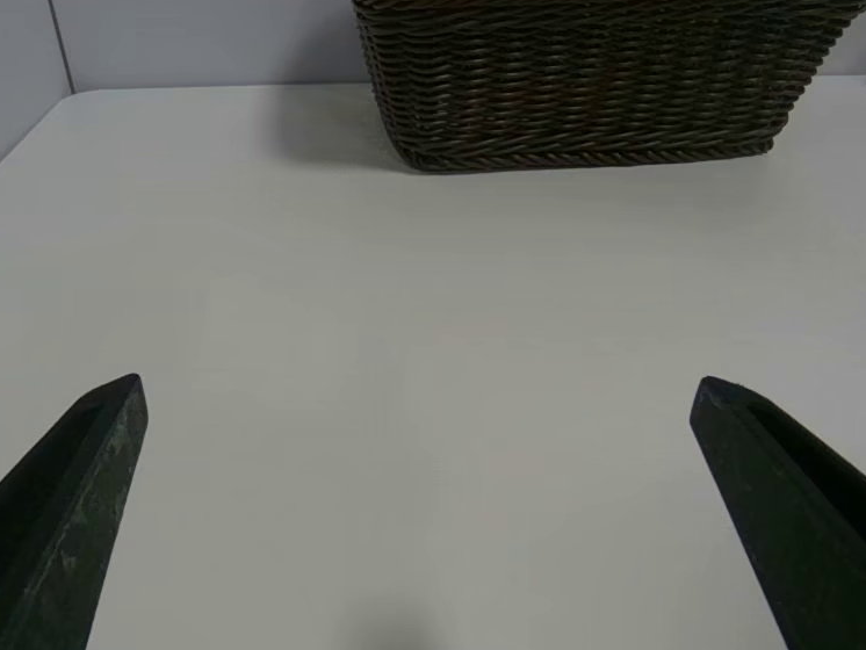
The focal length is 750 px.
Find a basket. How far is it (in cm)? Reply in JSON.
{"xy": [531, 80], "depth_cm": 40.9}
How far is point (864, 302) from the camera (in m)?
0.338
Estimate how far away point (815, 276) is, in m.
0.354
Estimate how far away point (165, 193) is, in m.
0.447
